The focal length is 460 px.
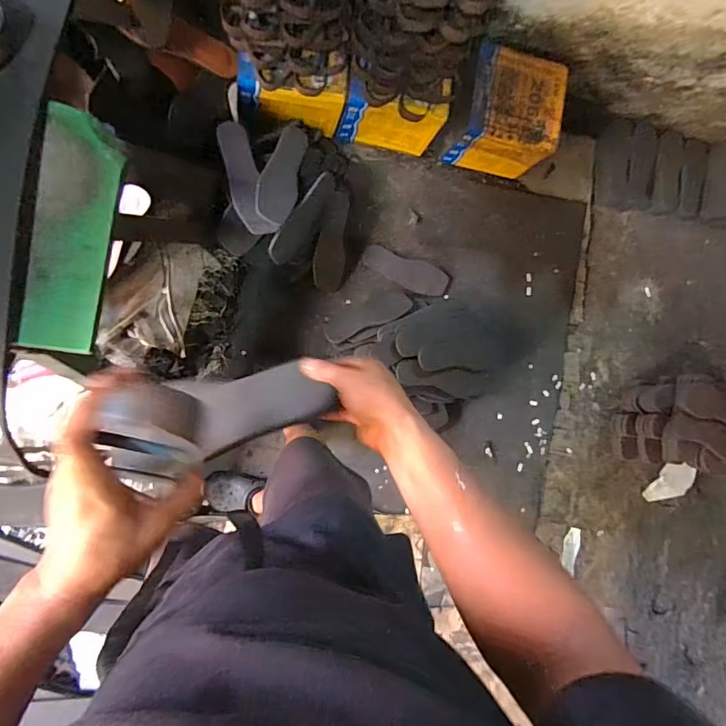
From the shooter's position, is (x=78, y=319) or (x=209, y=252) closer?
(x=78, y=319)

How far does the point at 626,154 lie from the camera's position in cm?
146.3

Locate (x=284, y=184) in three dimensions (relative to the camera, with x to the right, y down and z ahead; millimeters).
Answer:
(-186, -424, 1087)

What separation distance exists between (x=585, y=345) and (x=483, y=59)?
882 mm

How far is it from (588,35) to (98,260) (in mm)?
1248

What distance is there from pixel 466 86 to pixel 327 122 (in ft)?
1.236

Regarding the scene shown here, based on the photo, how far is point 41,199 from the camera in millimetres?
454

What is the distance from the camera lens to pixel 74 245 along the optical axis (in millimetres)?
466

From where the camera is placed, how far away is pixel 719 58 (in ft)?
3.714

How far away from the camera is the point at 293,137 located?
115.4cm

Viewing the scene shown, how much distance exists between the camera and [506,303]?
1424 millimetres

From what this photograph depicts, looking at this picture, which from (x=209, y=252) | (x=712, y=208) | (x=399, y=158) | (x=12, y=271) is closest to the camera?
(x=12, y=271)

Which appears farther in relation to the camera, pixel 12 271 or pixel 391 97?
pixel 391 97

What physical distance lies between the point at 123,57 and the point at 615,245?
4.616 ft

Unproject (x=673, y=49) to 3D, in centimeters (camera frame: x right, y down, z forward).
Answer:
(75.5, -76.3, 111.3)

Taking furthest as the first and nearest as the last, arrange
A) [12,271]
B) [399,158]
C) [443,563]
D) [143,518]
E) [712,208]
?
[712,208]
[399,158]
[12,271]
[443,563]
[143,518]

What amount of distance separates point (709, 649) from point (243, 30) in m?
2.223

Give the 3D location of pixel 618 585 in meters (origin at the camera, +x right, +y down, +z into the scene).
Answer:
(0.823, 0.717, 1.476)

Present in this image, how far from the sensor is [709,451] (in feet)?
4.585

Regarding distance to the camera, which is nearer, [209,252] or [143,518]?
[143,518]

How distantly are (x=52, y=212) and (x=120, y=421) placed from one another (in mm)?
287

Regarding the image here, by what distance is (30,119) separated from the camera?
17.22 inches

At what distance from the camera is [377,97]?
1.094 meters
